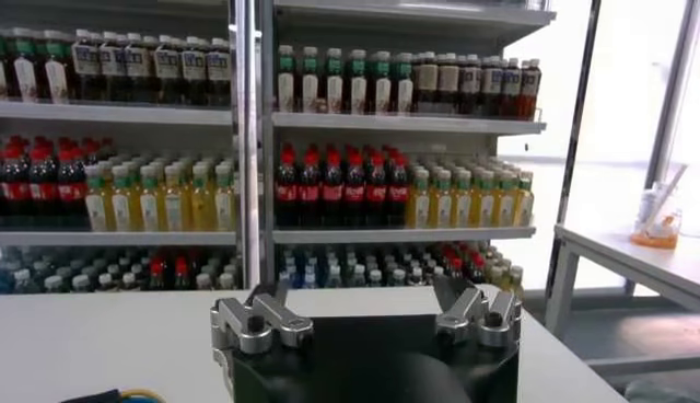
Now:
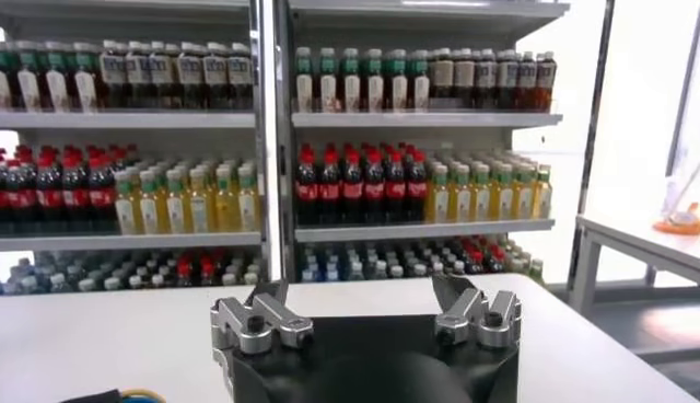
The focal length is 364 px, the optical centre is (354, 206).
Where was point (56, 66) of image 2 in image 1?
[25, 54]
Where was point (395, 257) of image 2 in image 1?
[374, 262]
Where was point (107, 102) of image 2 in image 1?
[79, 93]
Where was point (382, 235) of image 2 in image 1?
[362, 239]
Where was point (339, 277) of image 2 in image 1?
[317, 280]
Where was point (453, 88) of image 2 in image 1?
[437, 92]
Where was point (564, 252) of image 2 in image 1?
[543, 260]
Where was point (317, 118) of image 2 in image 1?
[298, 118]
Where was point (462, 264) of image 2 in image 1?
[441, 270]
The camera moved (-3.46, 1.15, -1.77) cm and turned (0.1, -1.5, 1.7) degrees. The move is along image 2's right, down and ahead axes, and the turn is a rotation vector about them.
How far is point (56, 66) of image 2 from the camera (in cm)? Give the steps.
Match in image 1: (25, 54)
Lens distortion: small
Corrected for the turn = (25, 54) rotated by (-0.1, 1.5, -1.7) degrees = (38, 68)
Parallax in x = 38 - 56 = -18 px
Pixels from centre = 38 - 354 = -316 px
Depth = (focal length × move right - pixels from centre × move ahead) / parallax = (364 × (-3.46) - (-316) × (-1.77)) / (-18) = (-1259.44 - 559.32) / (-18) = -1818.76 / (-18) = 101.0 cm
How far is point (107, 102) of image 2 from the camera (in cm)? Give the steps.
Match in image 1: (79, 93)
Lens distortion: small
Corrected for the turn = (79, 93) rotated by (-0.1, 1.5, -1.7) degrees = (91, 104)
Parallax in x = 91 - 107 = -16 px
Pixels from centre = 91 - 354 = -263 px
Depth = (focal length × move right - pixels from centre × move ahead) / parallax = (364 × (-3.46) - (-263) × (-1.77)) / (-16) = (-1259.44 - 465.51) / (-16) = -1724.95 / (-16) = 107.8 cm
